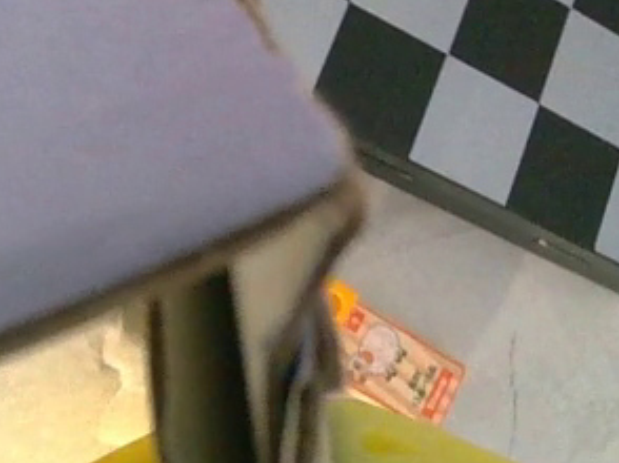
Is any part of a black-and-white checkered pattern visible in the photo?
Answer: Yes, a black-and-white checkered pattern is visible.
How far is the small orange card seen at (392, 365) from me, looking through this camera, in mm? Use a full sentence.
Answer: The small orange card seen at (392, 365) is at a depth of 302 mm.
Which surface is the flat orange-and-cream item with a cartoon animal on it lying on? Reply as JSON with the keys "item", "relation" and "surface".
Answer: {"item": "orange-and-cream item with a cartoon animal", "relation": "on", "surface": "grey surface"}
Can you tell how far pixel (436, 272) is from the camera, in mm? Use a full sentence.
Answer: The range from the camera to pixel (436, 272) is 325 mm.
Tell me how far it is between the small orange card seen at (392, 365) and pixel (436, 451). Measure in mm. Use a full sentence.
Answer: Taking depth into account, the small orange card seen at (392, 365) and pixel (436, 451) are 224 mm apart.
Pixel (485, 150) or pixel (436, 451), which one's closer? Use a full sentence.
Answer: Between pixel (436, 451) and pixel (485, 150), the lens is nearest to pixel (436, 451).
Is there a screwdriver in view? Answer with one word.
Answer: No
